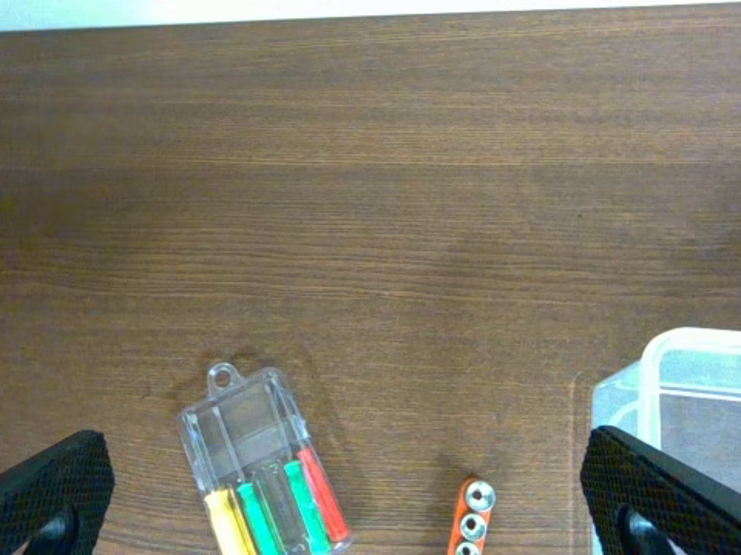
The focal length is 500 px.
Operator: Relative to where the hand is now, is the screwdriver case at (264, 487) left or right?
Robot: left
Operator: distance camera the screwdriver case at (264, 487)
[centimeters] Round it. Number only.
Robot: 30
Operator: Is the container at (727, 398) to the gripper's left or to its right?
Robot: right
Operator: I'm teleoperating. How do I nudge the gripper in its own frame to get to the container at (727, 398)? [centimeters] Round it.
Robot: right: 23, down: 12 and forward: 17
